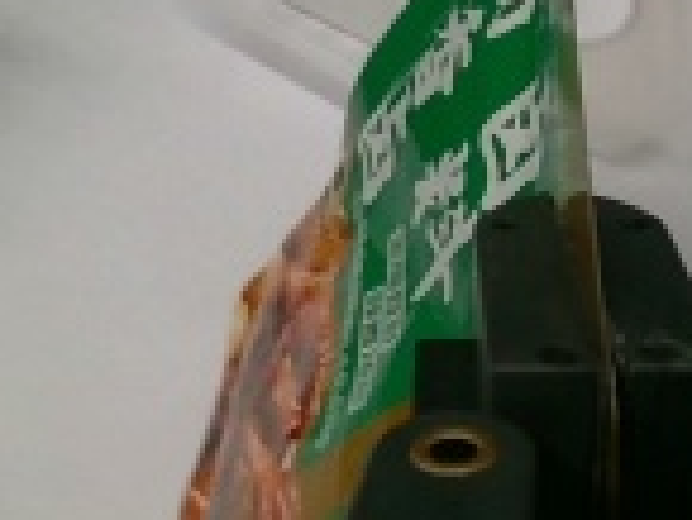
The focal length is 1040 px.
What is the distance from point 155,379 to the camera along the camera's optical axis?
0.321 metres

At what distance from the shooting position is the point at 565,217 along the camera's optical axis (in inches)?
4.07

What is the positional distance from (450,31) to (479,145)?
3.0cm

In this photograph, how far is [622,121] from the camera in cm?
30.5

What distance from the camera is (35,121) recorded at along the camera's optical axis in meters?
0.438

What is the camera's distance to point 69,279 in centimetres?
36.5

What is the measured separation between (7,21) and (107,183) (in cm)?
15.6

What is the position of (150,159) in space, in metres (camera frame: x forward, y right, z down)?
(0.397, -0.072, -0.038)

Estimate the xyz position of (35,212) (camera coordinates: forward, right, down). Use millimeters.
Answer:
(396, -112, -18)

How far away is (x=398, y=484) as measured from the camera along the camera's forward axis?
0.067 m

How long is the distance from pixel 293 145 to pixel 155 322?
83mm

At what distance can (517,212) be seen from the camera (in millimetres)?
112

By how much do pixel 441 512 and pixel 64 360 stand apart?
29.0 centimetres

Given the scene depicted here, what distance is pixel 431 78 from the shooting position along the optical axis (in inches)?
6.31

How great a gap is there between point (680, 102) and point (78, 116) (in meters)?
0.242

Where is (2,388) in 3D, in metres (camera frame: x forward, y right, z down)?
(0.338, -0.105, 0.039)

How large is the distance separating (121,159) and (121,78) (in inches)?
2.13

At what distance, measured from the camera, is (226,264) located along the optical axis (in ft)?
1.135
